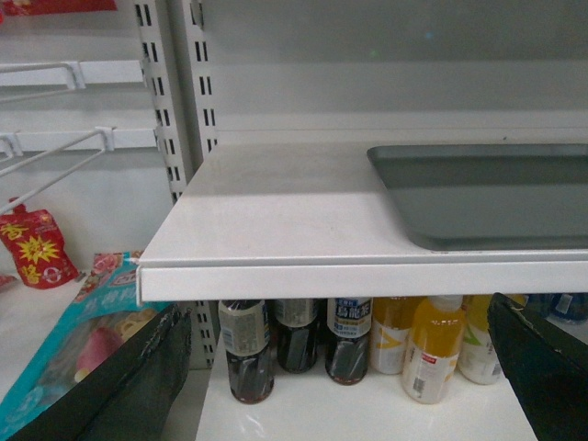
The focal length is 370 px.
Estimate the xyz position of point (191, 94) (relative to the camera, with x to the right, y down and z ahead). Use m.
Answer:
(-0.180, -0.219, 0.611)

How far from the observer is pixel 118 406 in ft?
0.226

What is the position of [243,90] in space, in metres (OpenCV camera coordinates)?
(-0.092, -0.217, 0.590)

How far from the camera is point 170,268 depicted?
12.65 inches

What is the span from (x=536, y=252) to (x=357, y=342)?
0.884 feet

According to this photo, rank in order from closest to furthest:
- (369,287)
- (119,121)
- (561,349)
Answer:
(561,349), (369,287), (119,121)

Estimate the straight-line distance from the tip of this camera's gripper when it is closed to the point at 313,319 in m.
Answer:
0.453

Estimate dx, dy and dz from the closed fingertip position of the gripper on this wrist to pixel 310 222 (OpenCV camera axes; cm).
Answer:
(0.1, -2.6, 28.3)

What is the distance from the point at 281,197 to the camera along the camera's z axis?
440 millimetres

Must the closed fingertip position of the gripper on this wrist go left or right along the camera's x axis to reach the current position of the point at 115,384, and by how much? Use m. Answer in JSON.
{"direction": "left", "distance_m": 0.044}

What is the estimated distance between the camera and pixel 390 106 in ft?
1.980

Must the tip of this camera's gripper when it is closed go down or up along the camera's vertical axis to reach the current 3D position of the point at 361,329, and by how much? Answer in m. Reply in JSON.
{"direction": "down", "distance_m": 0.119}

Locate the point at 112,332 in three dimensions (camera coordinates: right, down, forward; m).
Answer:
(-0.266, 0.151, 0.522)

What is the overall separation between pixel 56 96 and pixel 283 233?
18.69 inches

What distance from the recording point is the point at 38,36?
1.761 feet

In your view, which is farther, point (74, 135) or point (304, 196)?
point (74, 135)

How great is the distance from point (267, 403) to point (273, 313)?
13.0 centimetres

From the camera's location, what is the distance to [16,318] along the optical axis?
2.029 feet

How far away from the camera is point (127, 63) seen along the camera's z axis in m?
0.548

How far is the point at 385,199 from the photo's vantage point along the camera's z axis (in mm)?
426

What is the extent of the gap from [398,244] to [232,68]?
1.321ft

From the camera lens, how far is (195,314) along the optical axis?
0.823 m

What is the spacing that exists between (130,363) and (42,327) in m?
0.666

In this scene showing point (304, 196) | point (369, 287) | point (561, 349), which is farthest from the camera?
point (304, 196)

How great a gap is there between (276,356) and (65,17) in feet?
1.947

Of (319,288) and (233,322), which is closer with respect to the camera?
(319,288)

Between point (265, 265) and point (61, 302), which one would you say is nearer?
point (265, 265)
